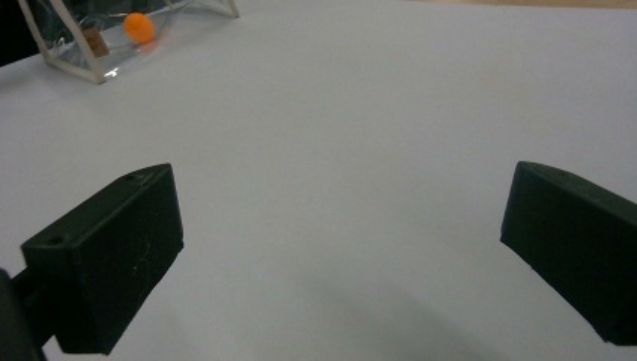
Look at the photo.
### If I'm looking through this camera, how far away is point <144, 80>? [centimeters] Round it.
38

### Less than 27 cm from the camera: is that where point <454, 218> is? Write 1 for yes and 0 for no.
1

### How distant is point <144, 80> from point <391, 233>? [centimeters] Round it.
35

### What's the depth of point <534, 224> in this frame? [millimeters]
79

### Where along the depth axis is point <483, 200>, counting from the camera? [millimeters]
164

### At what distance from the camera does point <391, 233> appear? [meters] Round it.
0.16

